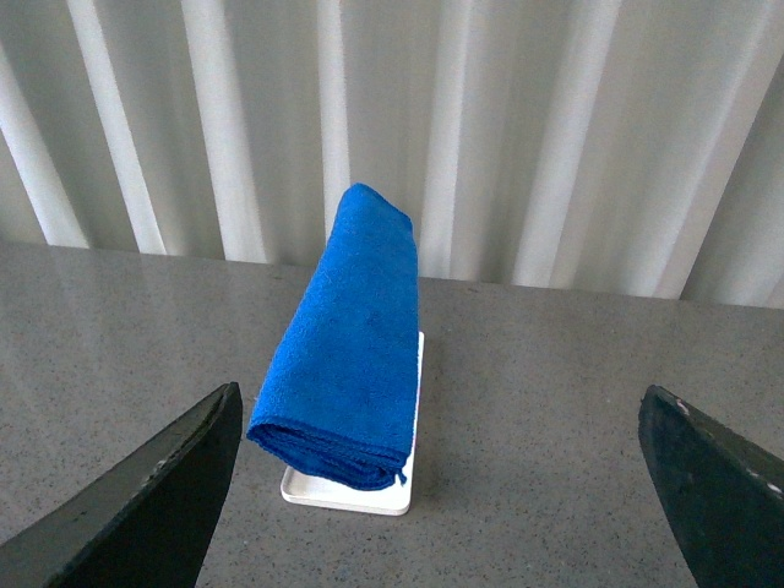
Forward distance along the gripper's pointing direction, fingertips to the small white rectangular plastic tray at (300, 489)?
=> 0.199 metres
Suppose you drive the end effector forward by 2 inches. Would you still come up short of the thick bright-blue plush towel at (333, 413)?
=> yep
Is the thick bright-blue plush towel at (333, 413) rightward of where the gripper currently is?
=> nope
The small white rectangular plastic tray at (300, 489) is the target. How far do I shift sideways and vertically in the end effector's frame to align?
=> left by 0.085 metres, then down by 0.273 metres
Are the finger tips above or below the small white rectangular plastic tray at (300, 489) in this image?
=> above
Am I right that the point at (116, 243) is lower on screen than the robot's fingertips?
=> nope
